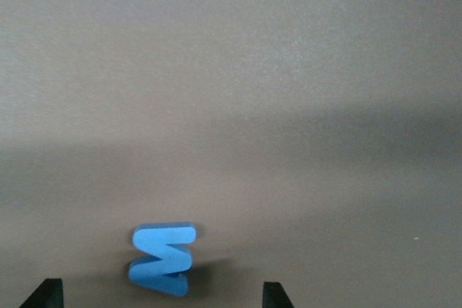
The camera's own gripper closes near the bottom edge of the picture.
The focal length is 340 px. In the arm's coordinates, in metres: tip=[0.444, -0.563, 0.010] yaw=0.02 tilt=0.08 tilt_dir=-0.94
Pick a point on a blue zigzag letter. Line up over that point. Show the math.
Blue zigzag letter: pixel (157, 271)
Spot straight below the gripper: (163, 286)
Offset right in the picture: about -0.003 m
Offset up in the picture: about 0.008 m
Picture right, in the arm's axes = (cos(yaw), sin(yaw)) = (cos(0.02), sin(0.02)) = (1.000, 0.020)
Picture up, in the arm's axes = (-sin(yaw), cos(yaw)) = (-0.020, 1.000)
Move = offset right * picture right + offset up * picture up = -0.003 * (1.000, 0.020) + 0.008 * (-0.020, 1.000) = (-0.003, 0.008) m
Goal = tip + move = (0.444, -0.563) + (-0.003, 0.008) = (0.441, -0.555) m
Distance to move = sqrt((-0.003)^2 + 0.008^2) = 0.009 m
Lined up to begin with (within 0.02 m)? 0.009 < 0.02, so yes
